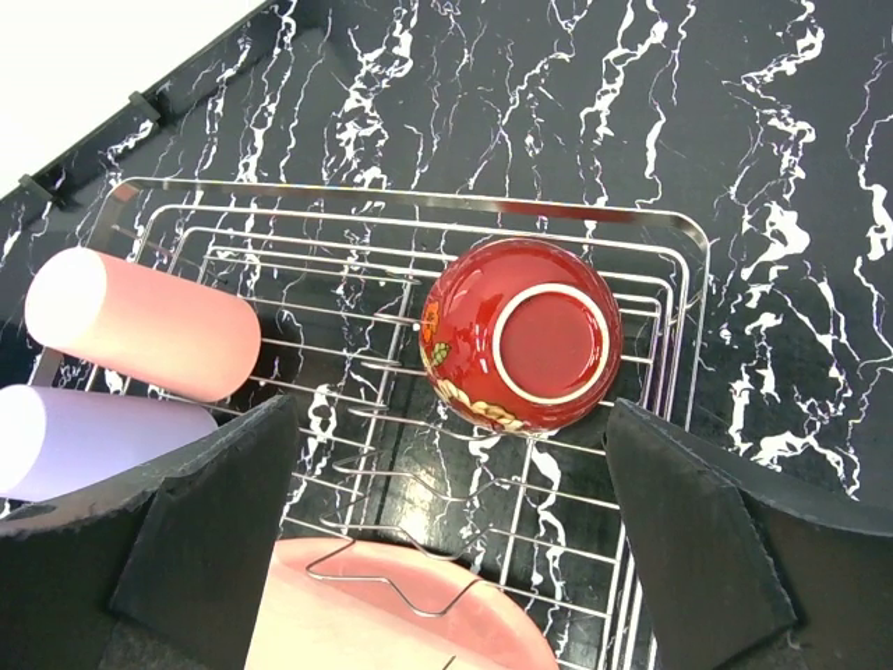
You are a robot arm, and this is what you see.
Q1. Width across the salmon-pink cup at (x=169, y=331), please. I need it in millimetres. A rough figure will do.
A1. 68

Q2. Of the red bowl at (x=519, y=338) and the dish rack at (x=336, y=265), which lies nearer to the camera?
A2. red bowl

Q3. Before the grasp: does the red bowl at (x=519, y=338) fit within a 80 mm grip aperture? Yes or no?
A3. no

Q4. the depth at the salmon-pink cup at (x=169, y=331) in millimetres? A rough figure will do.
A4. 344

